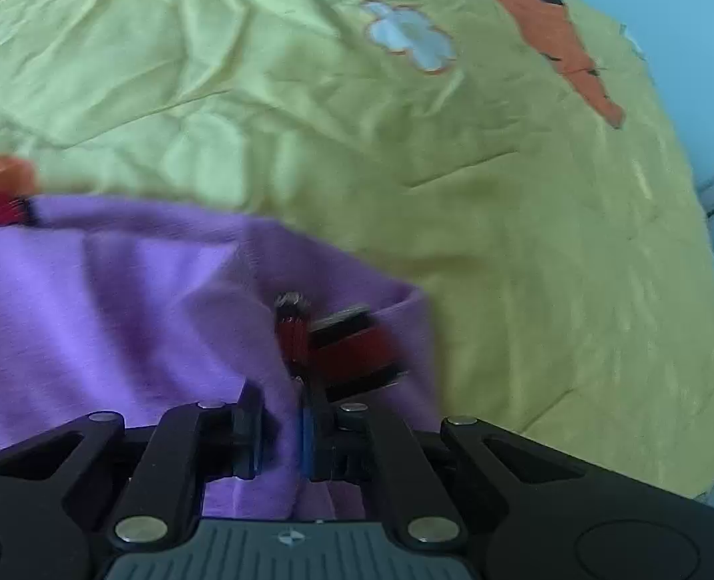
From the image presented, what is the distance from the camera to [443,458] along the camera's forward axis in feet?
0.293

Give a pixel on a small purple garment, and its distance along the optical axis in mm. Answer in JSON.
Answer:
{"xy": [15, 329], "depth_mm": 150}

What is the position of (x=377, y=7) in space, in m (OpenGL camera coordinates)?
(0.019, 0.186, -0.293)

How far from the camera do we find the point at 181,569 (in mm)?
52

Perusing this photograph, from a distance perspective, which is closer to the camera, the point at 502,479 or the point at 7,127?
the point at 502,479

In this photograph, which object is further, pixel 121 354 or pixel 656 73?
pixel 656 73

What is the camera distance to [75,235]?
0.162 metres

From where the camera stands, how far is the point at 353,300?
0.676ft

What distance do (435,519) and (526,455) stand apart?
2.9 centimetres

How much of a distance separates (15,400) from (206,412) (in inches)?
3.88

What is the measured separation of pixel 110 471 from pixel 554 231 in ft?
0.862

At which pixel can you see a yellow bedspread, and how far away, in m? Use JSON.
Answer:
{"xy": [228, 55], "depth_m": 0.237}

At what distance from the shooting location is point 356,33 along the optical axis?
275mm

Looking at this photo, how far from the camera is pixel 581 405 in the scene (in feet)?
0.800

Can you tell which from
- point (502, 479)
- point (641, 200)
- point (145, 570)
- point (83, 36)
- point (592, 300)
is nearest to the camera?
point (145, 570)

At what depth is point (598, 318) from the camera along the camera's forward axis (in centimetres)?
26.8

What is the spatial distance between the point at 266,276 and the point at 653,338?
0.251 metres

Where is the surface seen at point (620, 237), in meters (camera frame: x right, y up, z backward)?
(0.179, 0.033, -0.300)

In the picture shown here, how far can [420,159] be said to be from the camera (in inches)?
10.11
